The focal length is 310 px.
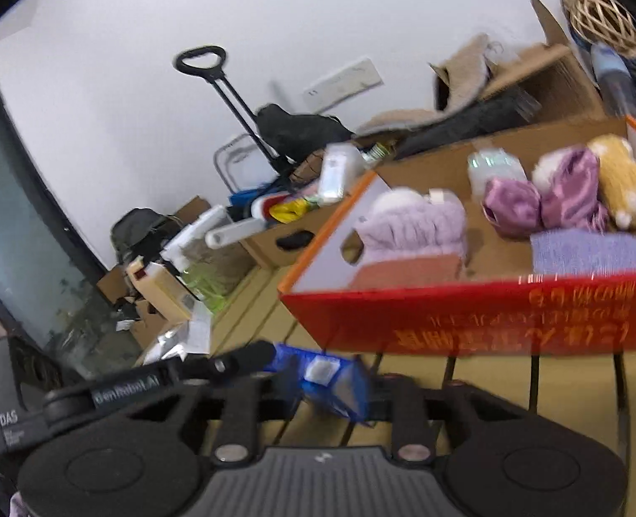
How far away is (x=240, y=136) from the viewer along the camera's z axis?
1095 millimetres

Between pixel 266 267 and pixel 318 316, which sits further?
pixel 266 267

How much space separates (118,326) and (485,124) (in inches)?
64.73

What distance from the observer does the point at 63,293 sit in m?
2.36

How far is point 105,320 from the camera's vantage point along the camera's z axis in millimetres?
1691

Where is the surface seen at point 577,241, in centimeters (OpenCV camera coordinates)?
(17.5, -1.7, 15.6)

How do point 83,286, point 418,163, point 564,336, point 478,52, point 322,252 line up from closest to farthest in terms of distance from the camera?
point 564,336, point 322,252, point 418,163, point 478,52, point 83,286

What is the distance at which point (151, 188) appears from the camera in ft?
4.95

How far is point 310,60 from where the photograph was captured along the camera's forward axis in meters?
0.82

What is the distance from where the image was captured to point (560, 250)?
162mm

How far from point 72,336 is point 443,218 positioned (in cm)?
305.6

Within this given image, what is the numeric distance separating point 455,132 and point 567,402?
32.7cm

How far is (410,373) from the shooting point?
0.20 metres

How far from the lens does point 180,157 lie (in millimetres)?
1294

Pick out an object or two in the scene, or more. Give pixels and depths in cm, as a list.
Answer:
- red box (471, 316): 15.4 cm

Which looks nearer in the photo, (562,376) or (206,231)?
(562,376)

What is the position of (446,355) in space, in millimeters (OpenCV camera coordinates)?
(88, 65, 192)

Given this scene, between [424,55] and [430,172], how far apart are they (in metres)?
0.59
